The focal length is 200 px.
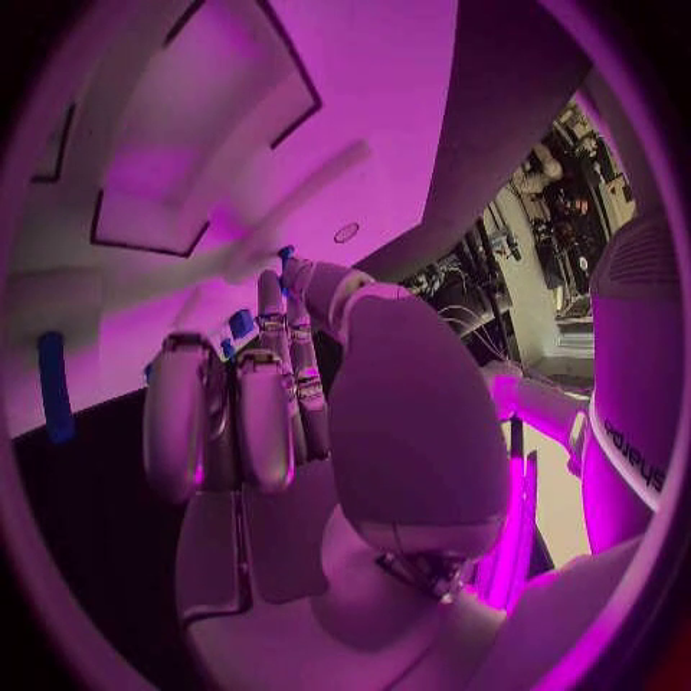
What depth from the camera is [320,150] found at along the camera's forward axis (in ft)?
0.238

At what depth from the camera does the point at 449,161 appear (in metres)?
0.120

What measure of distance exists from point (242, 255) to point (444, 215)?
0.872ft

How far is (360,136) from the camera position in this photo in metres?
0.073

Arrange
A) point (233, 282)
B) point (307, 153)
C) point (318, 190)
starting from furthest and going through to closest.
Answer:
point (233, 282)
point (318, 190)
point (307, 153)

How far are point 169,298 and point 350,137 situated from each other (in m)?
0.134

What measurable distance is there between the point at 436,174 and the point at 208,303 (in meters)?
0.211

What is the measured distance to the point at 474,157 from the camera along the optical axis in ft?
0.401

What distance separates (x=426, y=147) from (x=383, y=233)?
103 millimetres

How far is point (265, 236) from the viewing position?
105 mm

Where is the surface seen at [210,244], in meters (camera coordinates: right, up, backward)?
(-0.070, 0.044, -0.086)

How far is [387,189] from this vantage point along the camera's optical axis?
0.408ft

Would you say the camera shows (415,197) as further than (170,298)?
Yes

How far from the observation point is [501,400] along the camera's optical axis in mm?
391

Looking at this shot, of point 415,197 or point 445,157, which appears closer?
point 445,157

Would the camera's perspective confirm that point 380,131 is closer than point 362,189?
Yes

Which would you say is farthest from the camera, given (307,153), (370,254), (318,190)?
(370,254)

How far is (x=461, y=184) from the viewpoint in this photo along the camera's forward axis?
0.544 ft

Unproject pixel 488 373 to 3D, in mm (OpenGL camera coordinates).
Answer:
(388, -60, -418)

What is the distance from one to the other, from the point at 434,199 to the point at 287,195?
0.170 m

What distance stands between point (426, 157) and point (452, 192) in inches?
4.01

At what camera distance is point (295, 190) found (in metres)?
0.087

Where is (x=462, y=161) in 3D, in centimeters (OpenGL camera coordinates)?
(11.1, 13.4, -12.5)
